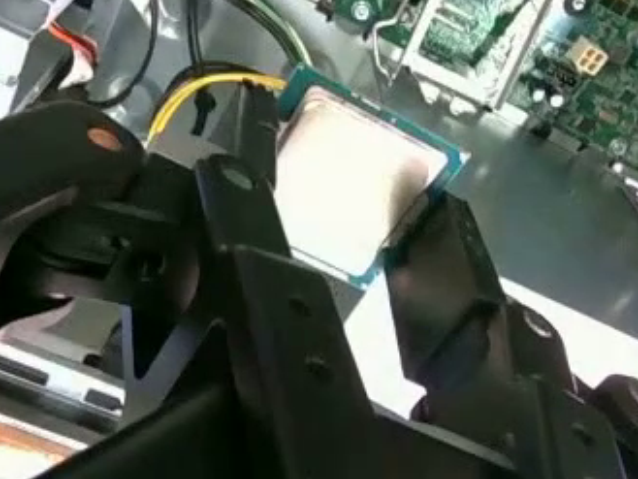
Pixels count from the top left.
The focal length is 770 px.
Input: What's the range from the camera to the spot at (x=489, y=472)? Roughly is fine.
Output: It's 4 inches away.
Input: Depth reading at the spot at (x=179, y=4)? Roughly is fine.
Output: Around 13 inches.
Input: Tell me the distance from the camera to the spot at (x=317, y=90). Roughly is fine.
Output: 6 inches, roughly.
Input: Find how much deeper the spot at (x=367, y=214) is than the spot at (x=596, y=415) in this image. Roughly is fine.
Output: I'd say 2 inches.
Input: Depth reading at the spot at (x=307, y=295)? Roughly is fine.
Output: 4 inches from the camera.
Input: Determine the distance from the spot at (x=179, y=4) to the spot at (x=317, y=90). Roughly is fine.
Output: Somewhere around 8 inches.
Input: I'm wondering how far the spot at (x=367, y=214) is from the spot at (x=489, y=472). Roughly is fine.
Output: Close to 3 inches.
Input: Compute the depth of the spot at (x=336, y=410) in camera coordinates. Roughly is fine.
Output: Looks like 3 inches.
